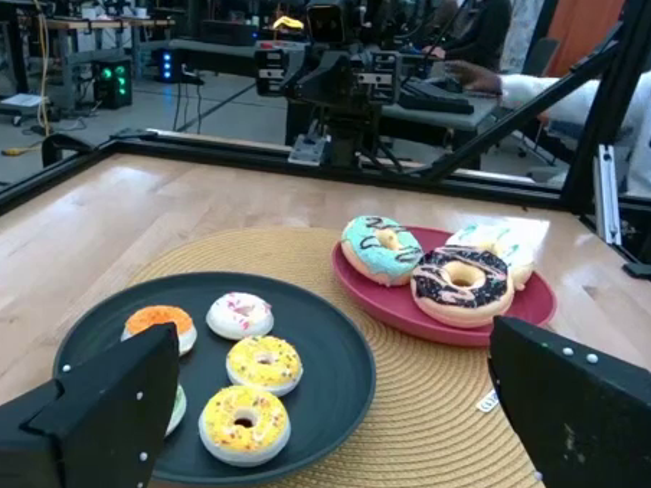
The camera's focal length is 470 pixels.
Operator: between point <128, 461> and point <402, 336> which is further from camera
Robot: point <402, 336>
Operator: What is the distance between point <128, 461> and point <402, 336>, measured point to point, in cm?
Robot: 32.3 centimetres
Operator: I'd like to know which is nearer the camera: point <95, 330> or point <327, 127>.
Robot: point <95, 330>
